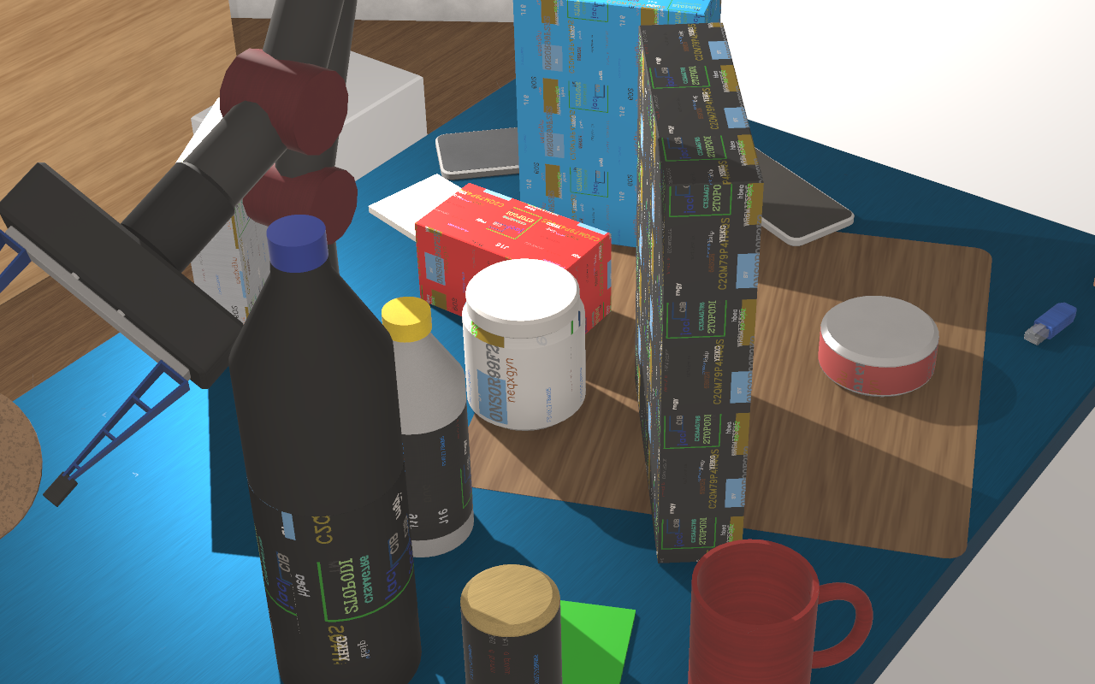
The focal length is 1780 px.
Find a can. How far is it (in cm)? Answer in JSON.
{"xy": [878, 345], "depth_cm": 127.1}
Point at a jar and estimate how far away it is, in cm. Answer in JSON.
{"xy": [524, 344], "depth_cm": 120.8}
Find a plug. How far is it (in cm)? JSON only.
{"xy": [1050, 323], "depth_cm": 132.9}
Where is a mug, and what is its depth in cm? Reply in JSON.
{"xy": [764, 598], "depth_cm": 105.3}
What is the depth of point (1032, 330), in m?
1.323
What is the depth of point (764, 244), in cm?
144.2
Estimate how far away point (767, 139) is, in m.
1.576
